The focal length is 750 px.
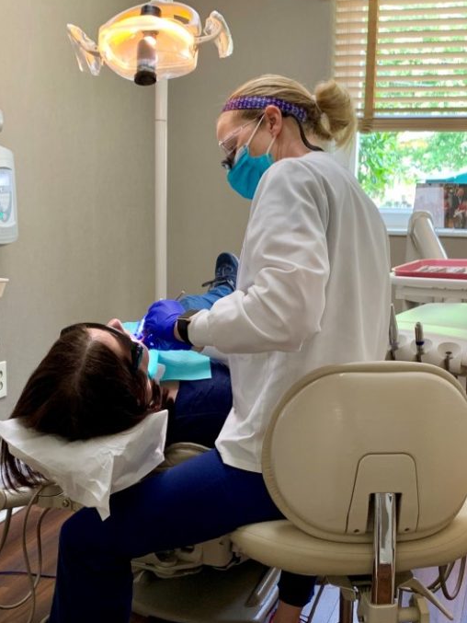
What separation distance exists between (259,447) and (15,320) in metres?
1.54

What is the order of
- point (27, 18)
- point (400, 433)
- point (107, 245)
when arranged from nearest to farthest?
point (400, 433), point (27, 18), point (107, 245)

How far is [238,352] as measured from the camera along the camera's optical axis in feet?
3.74

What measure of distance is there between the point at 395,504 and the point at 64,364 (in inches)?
22.8

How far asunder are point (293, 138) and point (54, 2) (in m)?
1.61

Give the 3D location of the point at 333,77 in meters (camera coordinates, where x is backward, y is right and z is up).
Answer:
(-3.20, 0.42, 0.97)

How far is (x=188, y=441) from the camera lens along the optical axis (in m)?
1.55

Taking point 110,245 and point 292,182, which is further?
point 110,245

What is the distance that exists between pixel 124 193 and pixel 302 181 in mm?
2069

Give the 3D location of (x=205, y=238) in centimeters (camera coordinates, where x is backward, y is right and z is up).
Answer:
(-339, -12, 32)

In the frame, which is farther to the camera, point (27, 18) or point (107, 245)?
point (107, 245)

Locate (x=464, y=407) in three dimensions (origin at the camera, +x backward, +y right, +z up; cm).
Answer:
(-107, 34, -14)

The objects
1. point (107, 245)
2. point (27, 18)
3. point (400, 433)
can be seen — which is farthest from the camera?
point (107, 245)

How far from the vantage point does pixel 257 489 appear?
45.9 inches

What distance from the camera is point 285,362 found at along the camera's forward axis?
1175 millimetres

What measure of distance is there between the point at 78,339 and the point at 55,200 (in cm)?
149

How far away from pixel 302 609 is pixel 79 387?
950mm

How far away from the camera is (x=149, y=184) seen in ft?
10.9

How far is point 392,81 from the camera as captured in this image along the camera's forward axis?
3112 millimetres

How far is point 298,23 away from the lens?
3.17 meters

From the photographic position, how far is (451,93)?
3.05m

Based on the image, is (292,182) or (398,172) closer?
(292,182)

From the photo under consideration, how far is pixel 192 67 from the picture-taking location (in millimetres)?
1849
